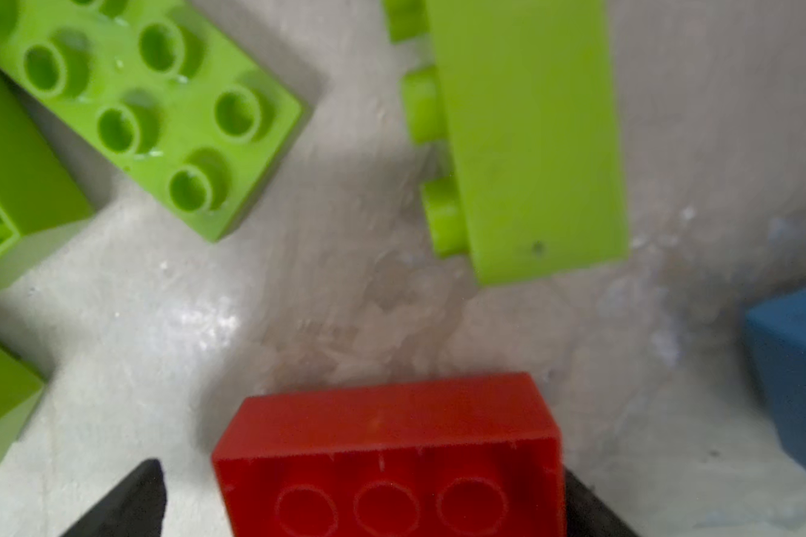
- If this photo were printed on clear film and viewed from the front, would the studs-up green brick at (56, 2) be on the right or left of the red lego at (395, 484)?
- left
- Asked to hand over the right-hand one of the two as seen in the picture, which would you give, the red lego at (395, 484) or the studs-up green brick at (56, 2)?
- the red lego
